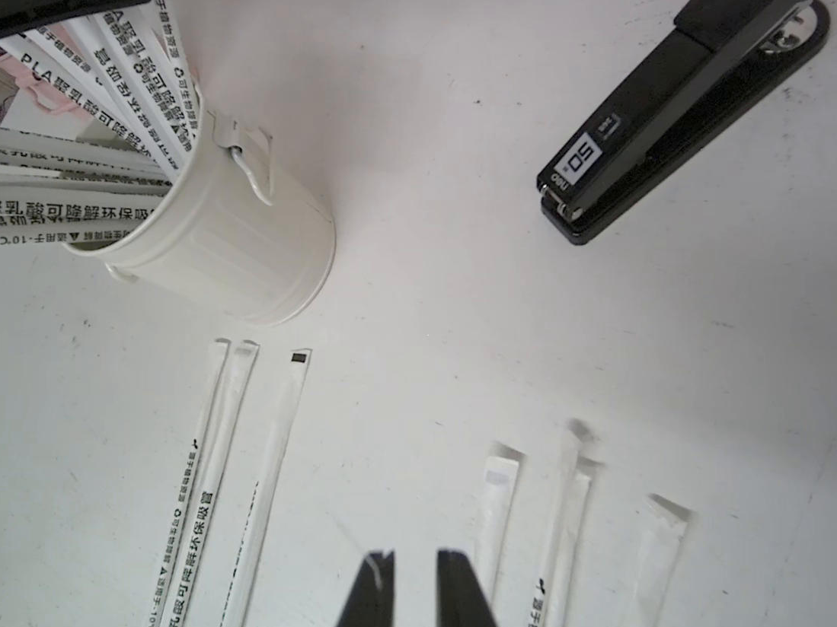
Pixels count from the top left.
left/right shift for the black stapler seen at <751, 27> (cm; use signs: + is left)	-13.7
the black stapler seen at <751, 27> depth along approach from the fingertips (cm)	16.6
